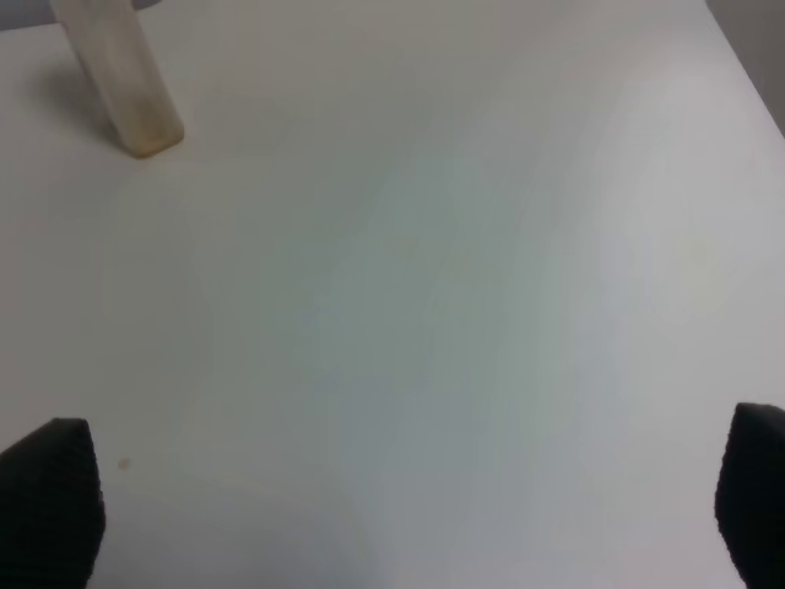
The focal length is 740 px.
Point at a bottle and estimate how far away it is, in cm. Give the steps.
Pixel: (117, 74)
Endpoints: (91, 83), (151, 53)
Span in pixels = √((151 - 91)² + (83 - 53)²) = 67 px
Physical span ≈ 4.2 cm
Depth = focal length · physical span / span in pixels = 740 · 4.2 / 67 = 46.4 cm
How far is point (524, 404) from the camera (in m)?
0.373
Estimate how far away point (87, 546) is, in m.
0.102
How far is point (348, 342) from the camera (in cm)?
40.3
